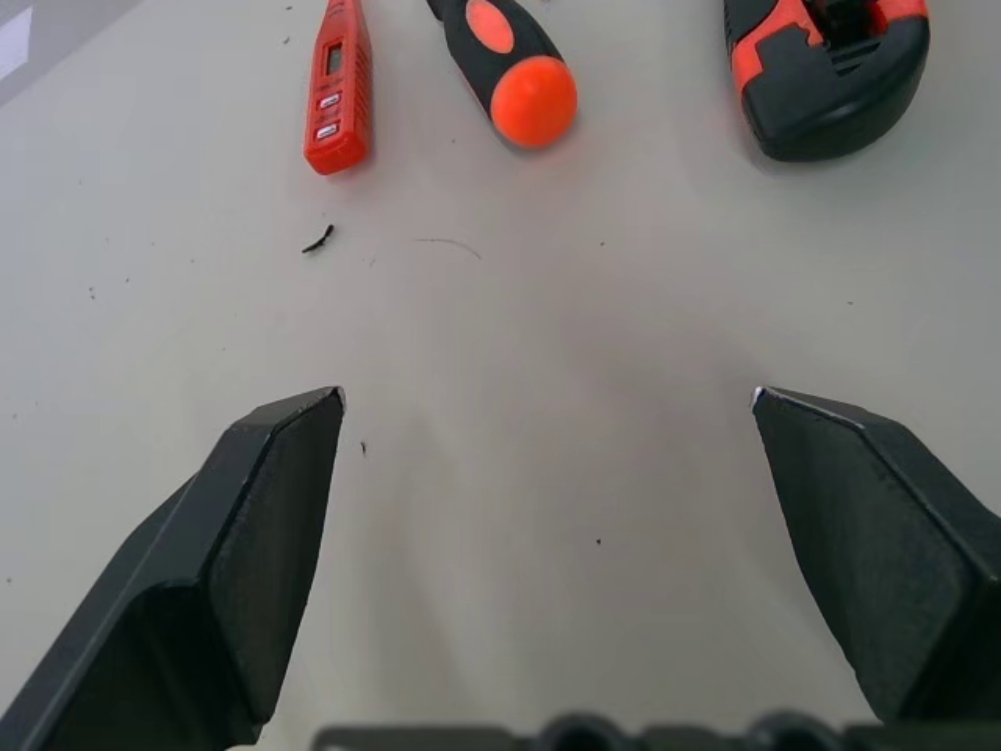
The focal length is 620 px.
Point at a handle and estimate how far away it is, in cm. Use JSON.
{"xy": [512, 66], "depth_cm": 14.6}
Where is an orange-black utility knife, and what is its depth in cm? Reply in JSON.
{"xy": [829, 71], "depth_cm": 11.5}
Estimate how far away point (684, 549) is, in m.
0.101
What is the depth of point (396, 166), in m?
0.170
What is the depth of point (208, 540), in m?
0.061
